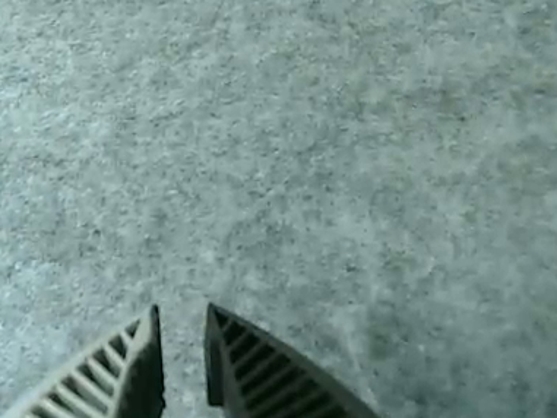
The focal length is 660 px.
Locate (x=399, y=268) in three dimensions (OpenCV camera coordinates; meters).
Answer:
(0.031, 0.015, 0.174)

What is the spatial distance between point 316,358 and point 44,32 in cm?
15.3

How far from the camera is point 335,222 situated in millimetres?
182

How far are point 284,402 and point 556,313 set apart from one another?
0.092 meters

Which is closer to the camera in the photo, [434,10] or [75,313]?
[75,313]

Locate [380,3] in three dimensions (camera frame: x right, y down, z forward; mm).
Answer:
(32, -65, 216)

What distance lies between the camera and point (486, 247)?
6.81 inches

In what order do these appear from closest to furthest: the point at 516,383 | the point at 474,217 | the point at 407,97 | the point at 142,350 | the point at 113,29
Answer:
1. the point at 142,350
2. the point at 516,383
3. the point at 474,217
4. the point at 407,97
5. the point at 113,29

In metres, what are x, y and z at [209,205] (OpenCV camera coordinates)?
(-0.020, -0.001, 0.191)

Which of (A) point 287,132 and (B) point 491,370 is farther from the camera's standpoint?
(A) point 287,132

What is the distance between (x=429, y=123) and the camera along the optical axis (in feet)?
0.632

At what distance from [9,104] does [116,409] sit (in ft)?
0.512

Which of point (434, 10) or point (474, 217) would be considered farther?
point (434, 10)

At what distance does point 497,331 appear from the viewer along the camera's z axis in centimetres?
16.3

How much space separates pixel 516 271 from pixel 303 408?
92 millimetres

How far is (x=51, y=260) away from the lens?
190 millimetres

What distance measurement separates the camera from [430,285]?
170mm

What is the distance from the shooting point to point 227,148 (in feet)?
0.654

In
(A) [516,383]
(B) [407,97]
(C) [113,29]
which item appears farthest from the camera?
(C) [113,29]

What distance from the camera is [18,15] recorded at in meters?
0.240

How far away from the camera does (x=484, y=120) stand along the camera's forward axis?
190 millimetres

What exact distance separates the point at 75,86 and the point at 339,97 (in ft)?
0.293
